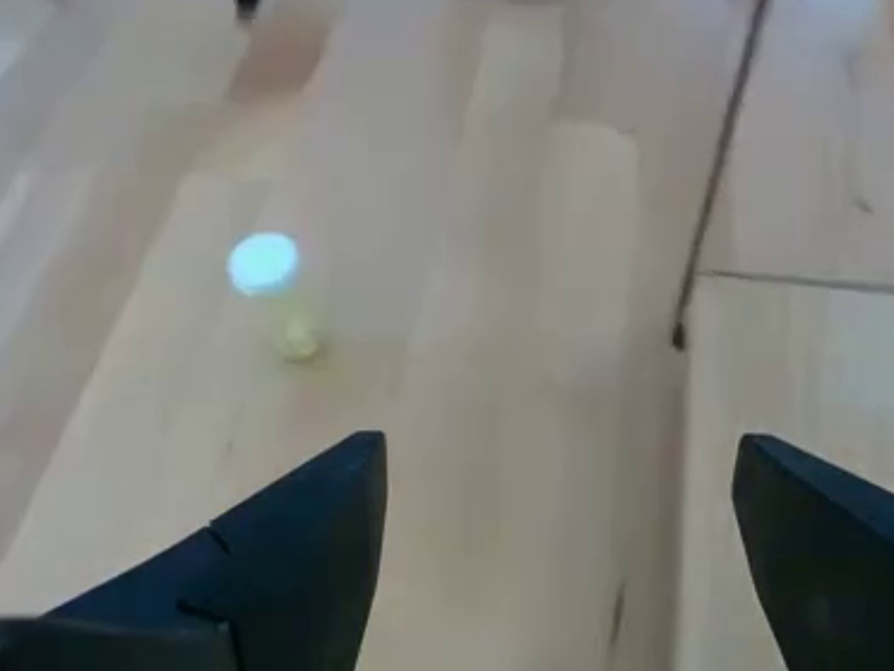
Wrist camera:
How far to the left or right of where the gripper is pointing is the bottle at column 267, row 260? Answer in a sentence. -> The lateral offset of the bottle at column 267, row 260 from the gripper fingertips is 9.7 cm to the left.
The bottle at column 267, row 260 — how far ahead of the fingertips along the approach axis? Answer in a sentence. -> For the fingertips to be even with the bottle at column 267, row 260, the arm must advance 19.7 cm.
